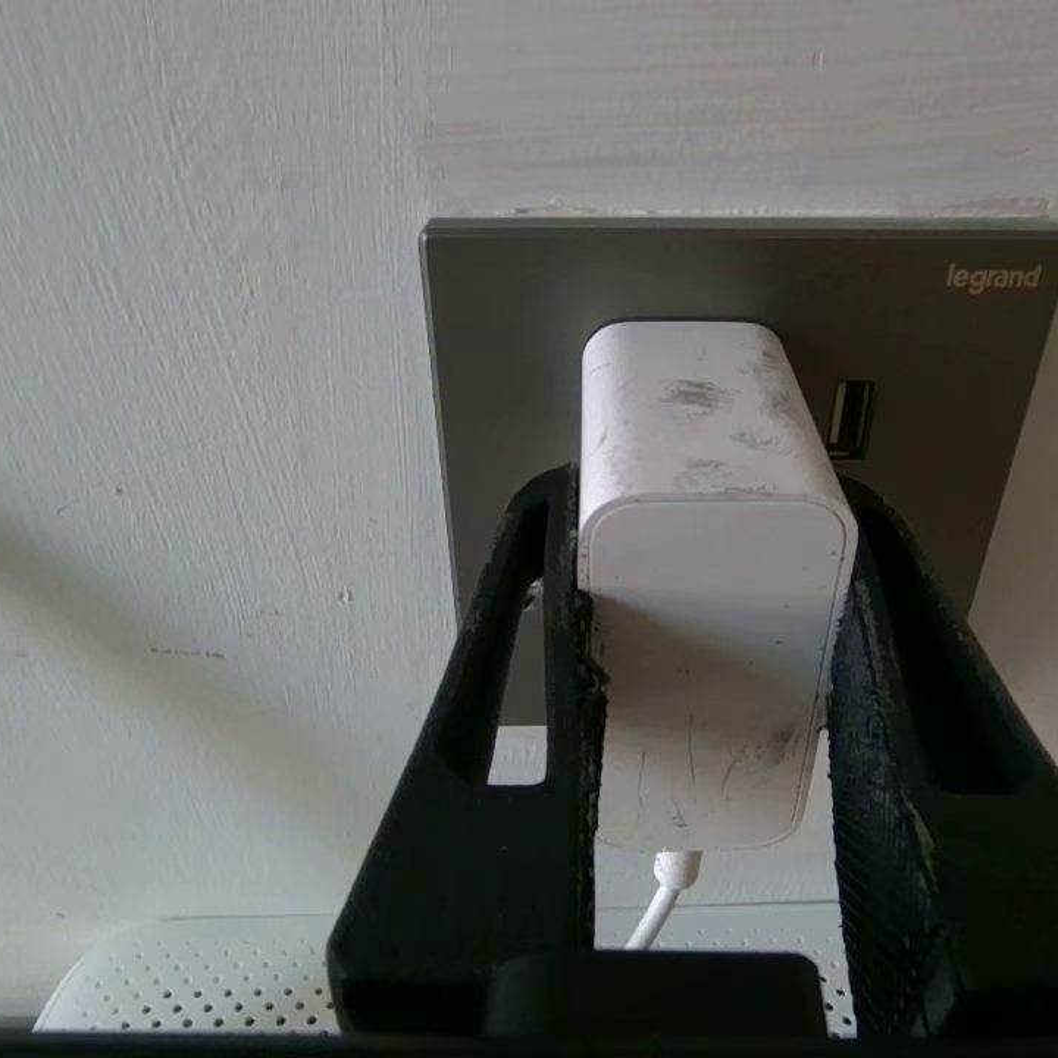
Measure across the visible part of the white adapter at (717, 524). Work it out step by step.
True size ~ 7.1 cm
Opposite edges: (717, 322), (717, 850)
Apparent size = 850 - 322 = 528 px
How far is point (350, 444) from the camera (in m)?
0.150
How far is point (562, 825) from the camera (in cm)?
7.8
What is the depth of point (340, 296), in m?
0.137
